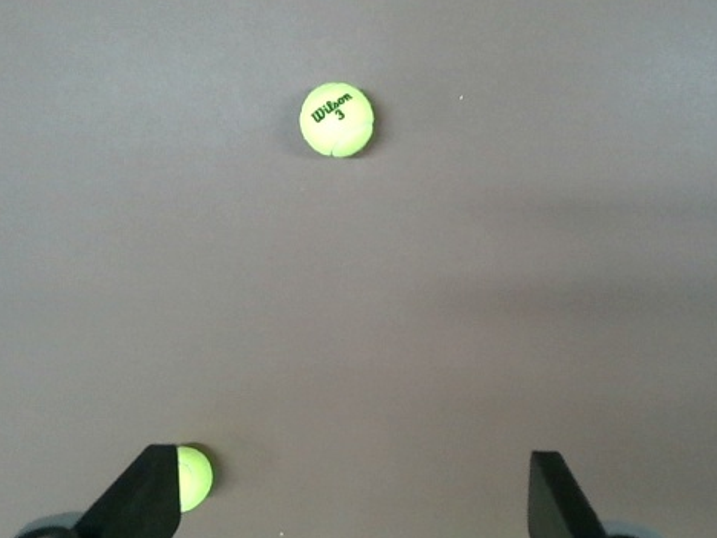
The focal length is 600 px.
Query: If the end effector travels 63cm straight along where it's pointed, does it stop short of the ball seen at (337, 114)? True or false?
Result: false
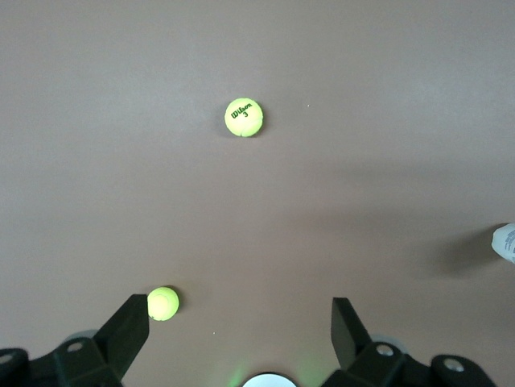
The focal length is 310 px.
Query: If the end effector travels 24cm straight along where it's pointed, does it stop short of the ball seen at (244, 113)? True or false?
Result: true
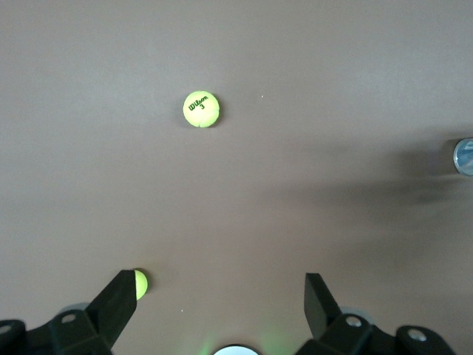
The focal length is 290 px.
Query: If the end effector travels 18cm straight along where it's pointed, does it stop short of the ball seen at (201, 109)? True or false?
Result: true
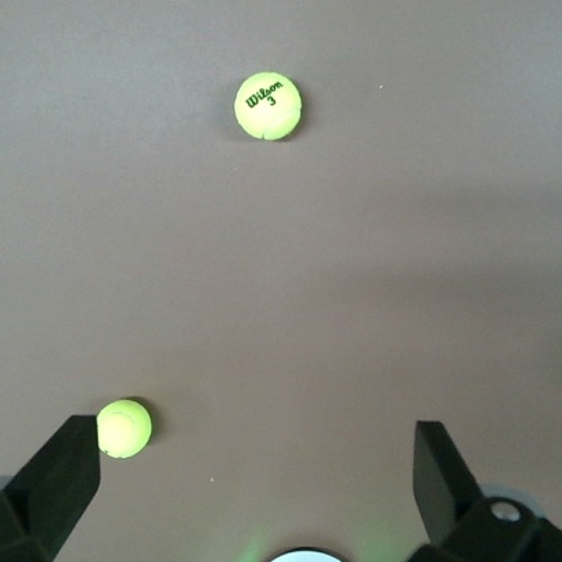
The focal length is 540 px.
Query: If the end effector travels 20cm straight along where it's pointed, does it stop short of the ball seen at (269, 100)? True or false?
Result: true
